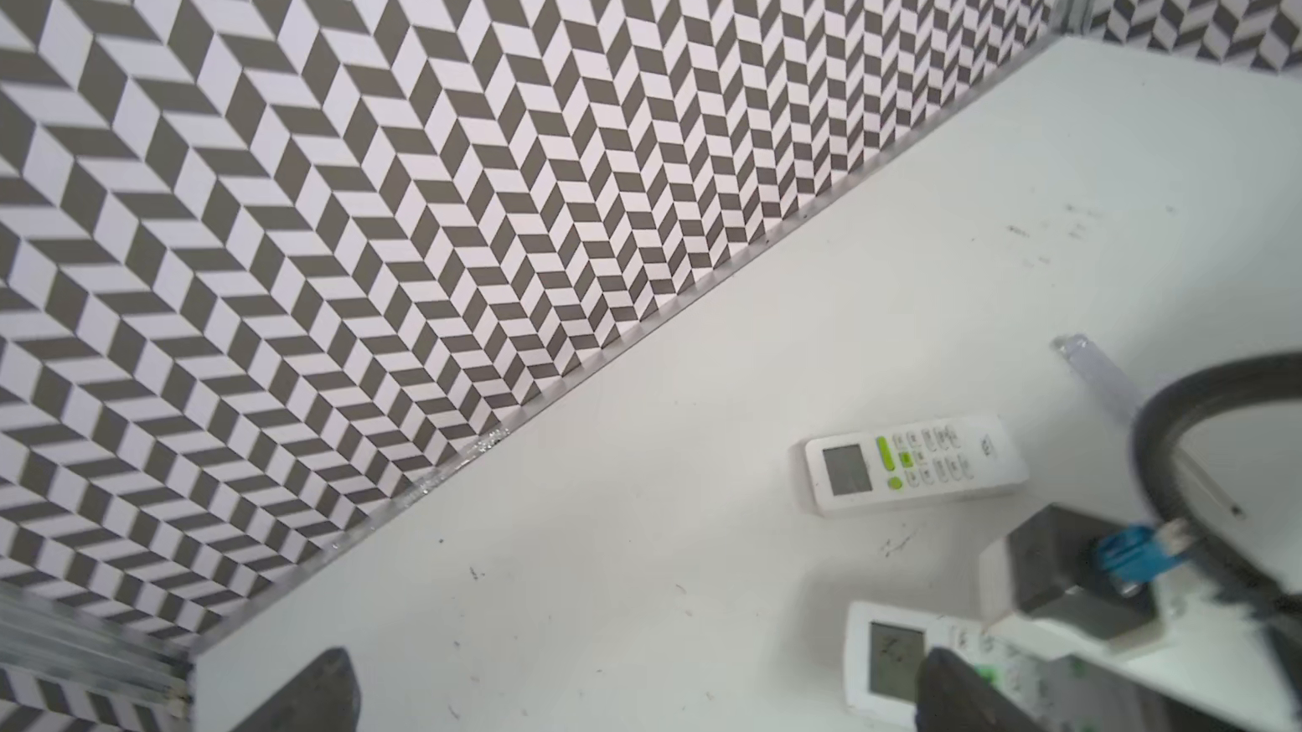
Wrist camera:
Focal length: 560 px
depth at the white remote control at (948, 459) ... 399 mm
the white remote control at (948, 459) width across ... 55 mm
